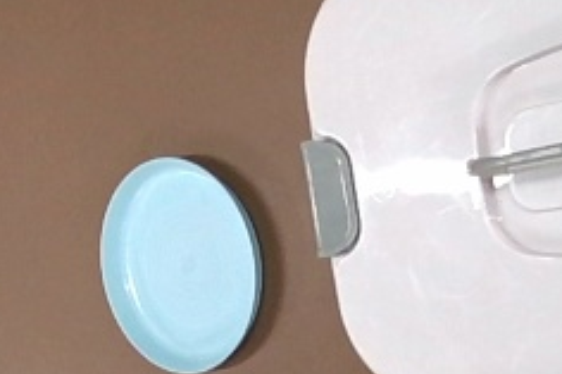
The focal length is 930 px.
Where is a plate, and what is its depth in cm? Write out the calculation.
Pixel: (179, 234)
Endpoints: (180, 158), (180, 372)
Apparent span = 372 - 158 = 214 px
Actual span ≈ 18.3 cm
Depth = focal length * actual span / apparent span = 930 * 18.3 / 214 = 79.5 cm
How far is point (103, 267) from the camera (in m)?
0.828
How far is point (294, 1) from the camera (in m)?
0.680
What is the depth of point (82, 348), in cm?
90.1
